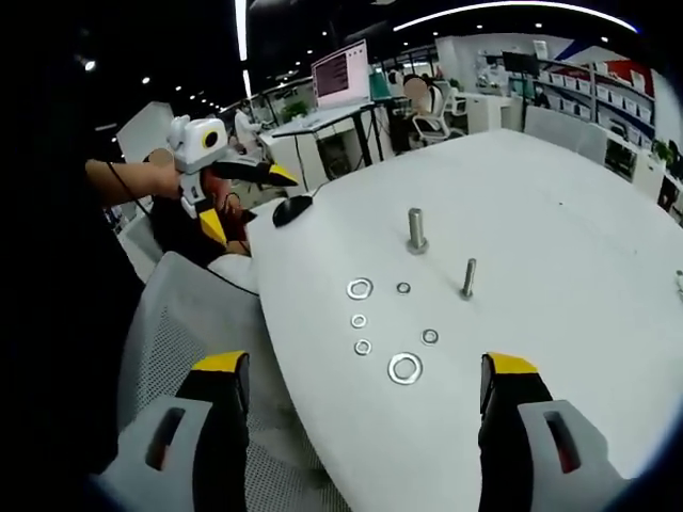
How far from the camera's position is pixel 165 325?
0.175m

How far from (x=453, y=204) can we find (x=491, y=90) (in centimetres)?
393.9

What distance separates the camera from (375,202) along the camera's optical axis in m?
0.456

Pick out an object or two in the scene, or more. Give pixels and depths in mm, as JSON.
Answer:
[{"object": "large washers", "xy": [404, 369], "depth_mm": 207}]

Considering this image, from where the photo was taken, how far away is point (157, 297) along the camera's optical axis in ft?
0.604

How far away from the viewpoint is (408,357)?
215 mm

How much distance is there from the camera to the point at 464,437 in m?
0.137

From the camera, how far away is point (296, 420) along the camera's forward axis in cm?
19.3

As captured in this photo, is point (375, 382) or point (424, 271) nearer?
point (375, 382)

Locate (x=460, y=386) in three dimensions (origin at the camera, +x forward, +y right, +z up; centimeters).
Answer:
(17.6, 10.9, -12.3)

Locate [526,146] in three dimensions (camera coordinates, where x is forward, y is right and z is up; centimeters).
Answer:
(57.4, 67.0, 42.8)

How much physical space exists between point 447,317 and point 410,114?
220.3cm

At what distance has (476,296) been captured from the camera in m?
0.244

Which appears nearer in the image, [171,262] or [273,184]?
[171,262]

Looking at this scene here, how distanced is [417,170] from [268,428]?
1.982ft

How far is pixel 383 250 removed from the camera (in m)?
0.345

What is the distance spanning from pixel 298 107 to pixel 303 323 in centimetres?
361.8

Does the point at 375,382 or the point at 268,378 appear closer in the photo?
the point at 375,382
